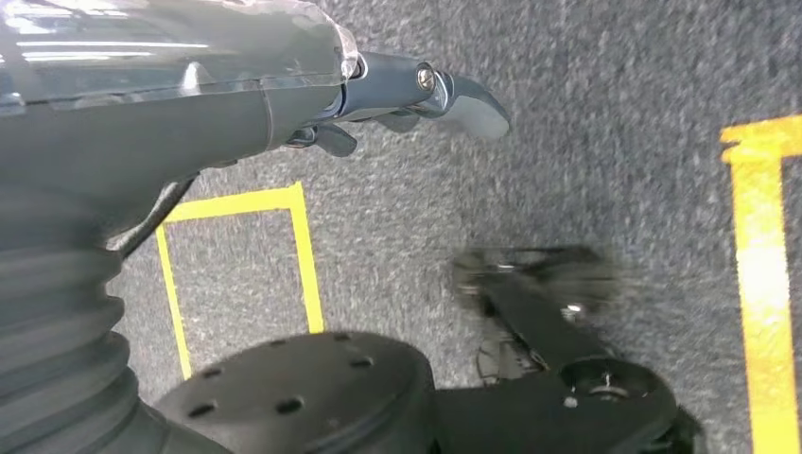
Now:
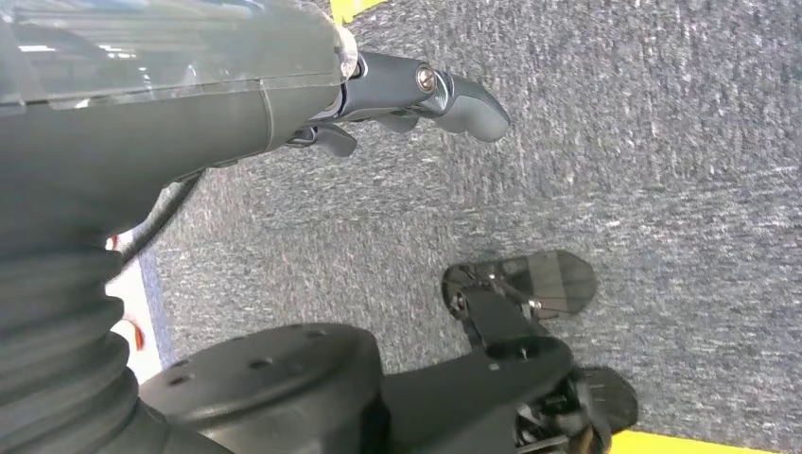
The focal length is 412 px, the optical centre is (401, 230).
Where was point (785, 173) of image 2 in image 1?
out of view
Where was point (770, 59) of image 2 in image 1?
out of view
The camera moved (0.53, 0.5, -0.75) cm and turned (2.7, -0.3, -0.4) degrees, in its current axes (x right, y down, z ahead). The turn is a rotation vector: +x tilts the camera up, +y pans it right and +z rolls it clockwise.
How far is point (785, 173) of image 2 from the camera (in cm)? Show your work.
In image 1: out of view, so can't triangulate
Depth ≈ 16.6 cm
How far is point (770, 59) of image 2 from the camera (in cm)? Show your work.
In image 1: out of view, so can't triangulate
Depth ≈ 16.2 cm
